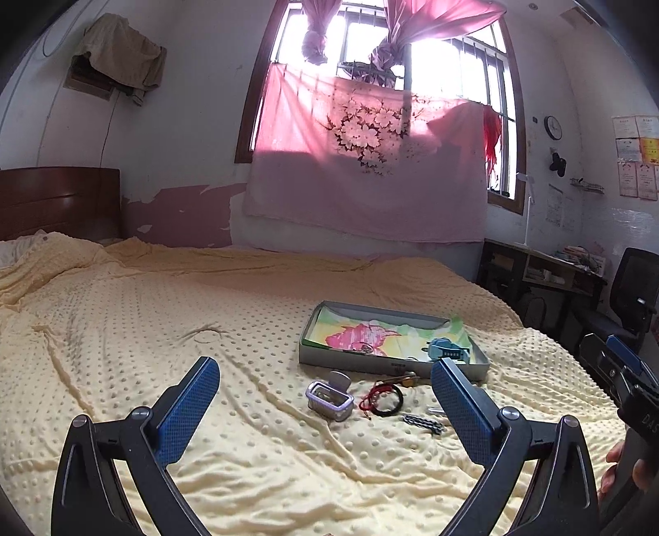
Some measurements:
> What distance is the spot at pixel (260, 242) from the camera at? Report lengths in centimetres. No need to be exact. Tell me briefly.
The distance from the camera to the spot at pixel (260, 242) is 133 centimetres.
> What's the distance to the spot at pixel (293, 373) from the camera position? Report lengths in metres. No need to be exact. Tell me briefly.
In camera coordinates, the spot at pixel (293, 373) has a depth of 0.38 metres.
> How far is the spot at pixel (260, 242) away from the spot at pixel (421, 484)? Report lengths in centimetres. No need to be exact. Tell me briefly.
Between the spot at pixel (260, 242) and the spot at pixel (421, 484), the distance is 131 centimetres.
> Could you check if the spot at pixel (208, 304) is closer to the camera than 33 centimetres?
nope
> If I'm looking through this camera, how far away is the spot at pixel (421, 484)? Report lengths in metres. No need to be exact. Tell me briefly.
The range from the camera to the spot at pixel (421, 484) is 0.19 metres.
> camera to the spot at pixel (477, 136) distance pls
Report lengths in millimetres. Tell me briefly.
In this image, the depth of the spot at pixel (477, 136) is roughly 1115 millimetres.
